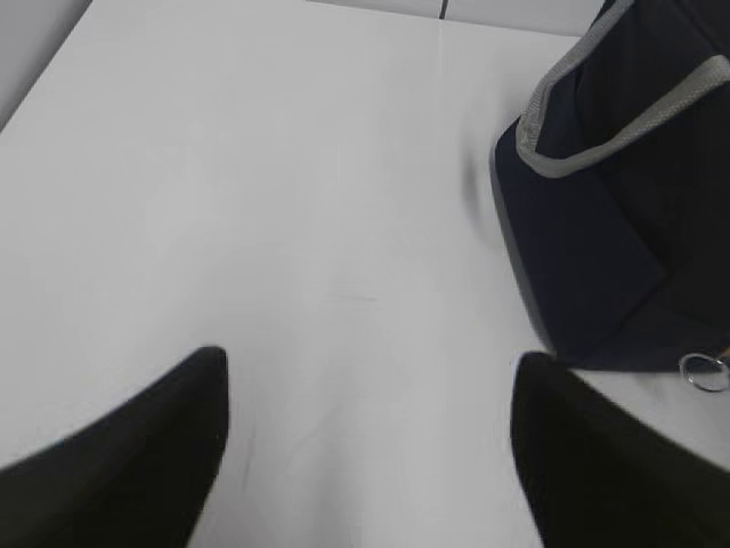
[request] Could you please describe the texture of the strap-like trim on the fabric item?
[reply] The trim has a woven, ribbed texture like webbing.
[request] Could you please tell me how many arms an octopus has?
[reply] Eight arms
[request] How far back from the lens is the point at [542, 307]? In cm, please. Use a full sentence.
[reply] The point at [542, 307] sits 41.0 centimeters from the camera.
[request] What is the distance between the camera and the lunch bag at [616, 230]? In cm, please. Use a full sentence.
[reply] From where the picture was taken, the lunch bag at [616, 230] is about 33.9 centimeters away.
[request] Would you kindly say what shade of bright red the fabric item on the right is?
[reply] It's dark navy, not red
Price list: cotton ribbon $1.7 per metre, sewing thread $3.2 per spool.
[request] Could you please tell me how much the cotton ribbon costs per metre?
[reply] $1.7 per metre
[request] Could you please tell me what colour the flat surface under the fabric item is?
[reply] White or very pale grey
